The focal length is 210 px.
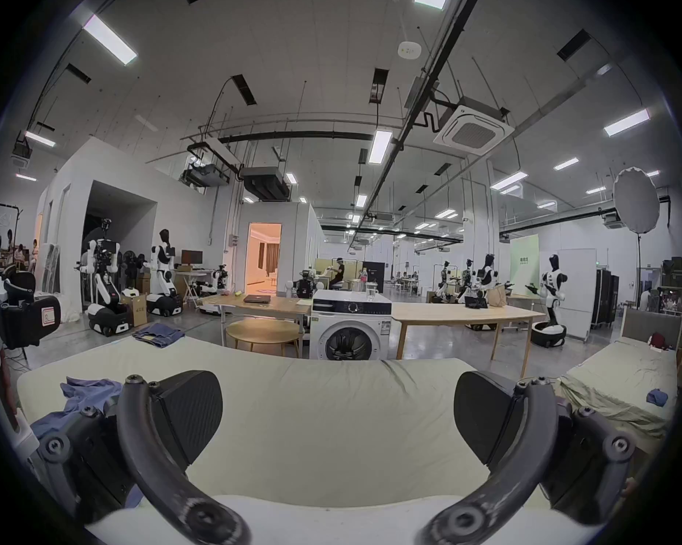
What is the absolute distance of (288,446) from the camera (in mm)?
417

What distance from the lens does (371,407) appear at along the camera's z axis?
2.090ft

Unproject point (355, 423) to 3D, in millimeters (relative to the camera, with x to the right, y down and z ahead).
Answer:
(48, 477, 548)

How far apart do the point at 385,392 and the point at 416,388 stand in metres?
0.142

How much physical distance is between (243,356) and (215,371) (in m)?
0.197

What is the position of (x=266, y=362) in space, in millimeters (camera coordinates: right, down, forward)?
(-360, 436, 905)

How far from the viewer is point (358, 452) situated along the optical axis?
419 mm

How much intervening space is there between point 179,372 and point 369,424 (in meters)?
0.771

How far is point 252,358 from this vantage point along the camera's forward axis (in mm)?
923

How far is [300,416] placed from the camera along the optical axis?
559 millimetres

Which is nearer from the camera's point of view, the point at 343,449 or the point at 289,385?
the point at 343,449

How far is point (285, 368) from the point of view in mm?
878

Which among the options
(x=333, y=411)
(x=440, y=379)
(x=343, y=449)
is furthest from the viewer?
(x=440, y=379)

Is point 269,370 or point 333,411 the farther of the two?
point 269,370

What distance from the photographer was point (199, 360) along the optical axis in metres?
0.774

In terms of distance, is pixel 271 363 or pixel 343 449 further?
pixel 271 363

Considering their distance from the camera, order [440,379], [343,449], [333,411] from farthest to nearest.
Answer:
1. [440,379]
2. [333,411]
3. [343,449]

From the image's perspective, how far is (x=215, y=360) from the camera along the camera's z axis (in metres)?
0.815

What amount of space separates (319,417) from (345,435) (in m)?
0.110

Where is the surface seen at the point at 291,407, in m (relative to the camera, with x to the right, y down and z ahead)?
(-0.167, 0.459, 0.596)

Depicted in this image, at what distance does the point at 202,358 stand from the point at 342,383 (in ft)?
2.208

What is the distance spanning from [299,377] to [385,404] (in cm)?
38.2

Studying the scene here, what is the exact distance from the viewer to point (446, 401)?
2.087 feet
